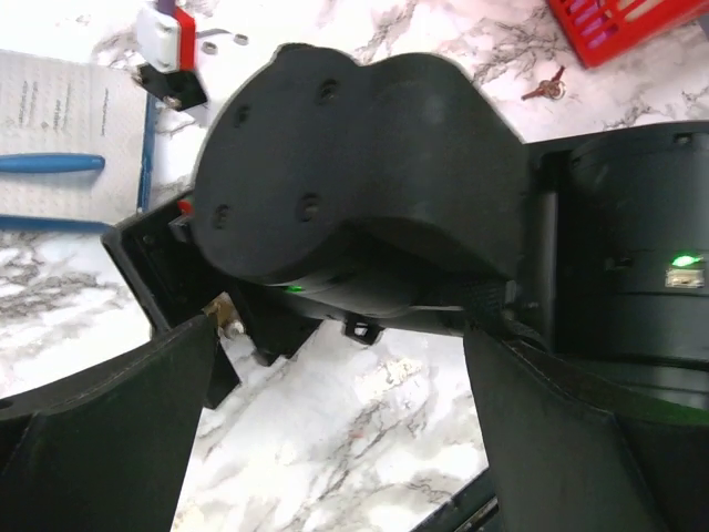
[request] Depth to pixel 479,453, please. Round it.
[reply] Roughly 38 centimetres.
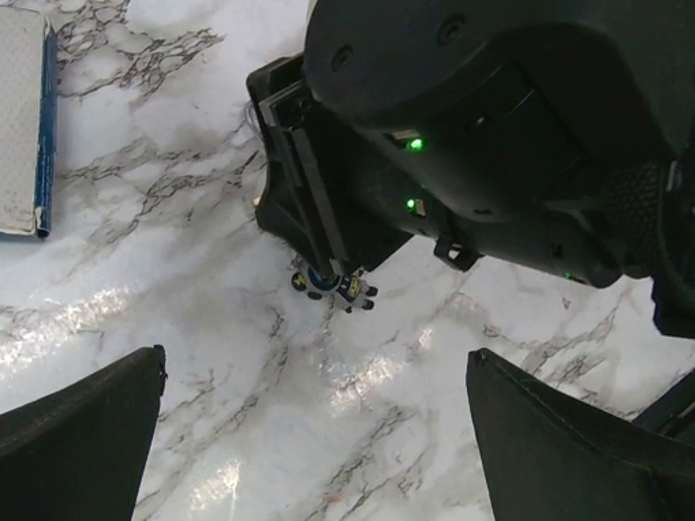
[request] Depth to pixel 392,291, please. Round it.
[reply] Roughly 35 centimetres.
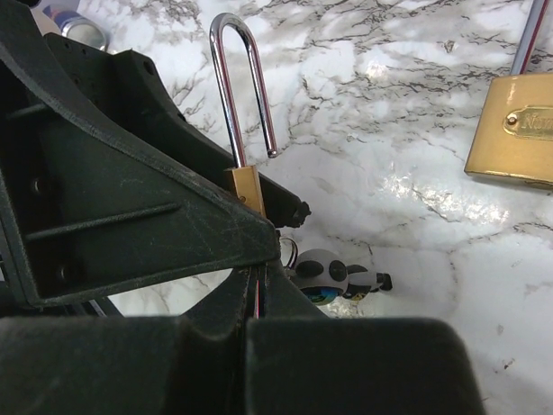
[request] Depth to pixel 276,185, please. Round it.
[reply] Roughly 17 centimetres.
